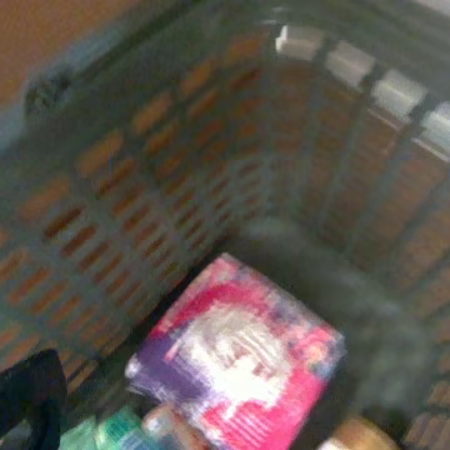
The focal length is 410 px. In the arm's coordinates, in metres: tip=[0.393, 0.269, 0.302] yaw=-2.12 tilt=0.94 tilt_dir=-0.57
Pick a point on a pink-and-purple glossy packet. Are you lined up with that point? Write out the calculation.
Pink-and-purple glossy packet: at (243, 356)
Where the gripper would land, going straight down: (257, 415)
Gap right in the picture ≈ -0.012 m
Gap up in the picture ≈ 0.041 m
Picture right, in the arm's axes = (cos(yaw), sin(yaw)) = (cos(-2.12), sin(-2.12)) = (-0.522, -0.853)
Picture up, in the arm's axes = (-sin(yaw), cos(yaw)) = (0.853, -0.522)
Move = gap right × picture right + gap up × picture up = -0.012 × (-0.522, -0.853) + 0.041 × (0.853, -0.522) = (0.041, -0.011) m
New position = tip + move = (0.393, 0.269) + (0.041, -0.011) = (0.434, 0.258) m
Distance to move = √(0.041² + (-0.011)²) = 0.042 m
Lined up (within 0.02 m)? 0.042 ≥ 0.02, so no
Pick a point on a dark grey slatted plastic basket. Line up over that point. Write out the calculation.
Dark grey slatted plastic basket: at (393, 138)
Where the gripper would land, going straight down: (257, 415)
Gap right in the picture ≈ 0.081 m
Gap up in the picture ≈ 0.154 m
Picture right, in the arm's axes = (cos(yaw), sin(yaw)) = (cos(-2.12), sin(-2.12)) = (-0.522, -0.853)
Picture up, in the arm's axes = (-sin(yaw), cos(yaw)) = (0.853, -0.522)
Move = gap right × picture right + gap up × picture up = 0.081 × (-0.522, -0.853) + 0.154 × (0.853, -0.522) = (0.089, -0.149) m
New position = tip + move = (0.393, 0.269) + (0.089, -0.149) = (0.482, 0.120) m
Distance to move = √(0.089² + (-0.149)²) = 0.174 m
Lined up before moving (within 0.02 m)? 0.174 ≥ 0.02, so no
